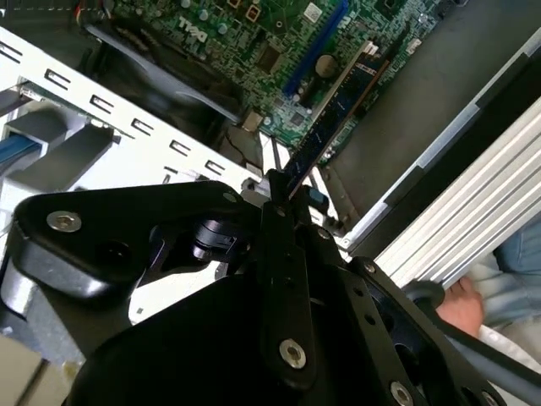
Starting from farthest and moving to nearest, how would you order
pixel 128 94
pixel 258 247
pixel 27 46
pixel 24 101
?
pixel 24 101 → pixel 128 94 → pixel 27 46 → pixel 258 247

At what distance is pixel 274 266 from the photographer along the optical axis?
8.5 cm

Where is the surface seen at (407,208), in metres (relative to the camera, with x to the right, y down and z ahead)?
(0.089, 0.004, 0.214)

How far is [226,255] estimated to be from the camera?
0.362 ft

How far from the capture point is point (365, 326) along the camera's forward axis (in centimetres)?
7.7

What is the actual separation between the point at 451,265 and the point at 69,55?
50.7 cm

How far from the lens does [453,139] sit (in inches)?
7.68

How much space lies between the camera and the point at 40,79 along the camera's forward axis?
0.162 meters

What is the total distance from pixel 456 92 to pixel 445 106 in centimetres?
1.2

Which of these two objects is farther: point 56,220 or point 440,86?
point 440,86

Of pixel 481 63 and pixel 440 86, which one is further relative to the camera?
pixel 440 86

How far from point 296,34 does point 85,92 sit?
20.3 centimetres

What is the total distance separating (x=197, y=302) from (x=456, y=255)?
1.602ft

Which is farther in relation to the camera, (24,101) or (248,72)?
(248,72)

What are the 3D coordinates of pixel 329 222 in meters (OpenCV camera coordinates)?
(0.043, 0.015, 0.241)

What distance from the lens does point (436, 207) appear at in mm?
423

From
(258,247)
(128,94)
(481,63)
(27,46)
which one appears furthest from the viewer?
(481,63)

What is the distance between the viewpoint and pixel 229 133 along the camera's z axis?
25.6cm

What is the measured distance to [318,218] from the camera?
0.211m

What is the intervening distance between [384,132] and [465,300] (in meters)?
0.579

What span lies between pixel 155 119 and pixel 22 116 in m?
0.228

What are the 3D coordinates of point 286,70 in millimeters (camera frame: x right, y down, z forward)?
(16, -125, 316)

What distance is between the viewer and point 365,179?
0.294 m
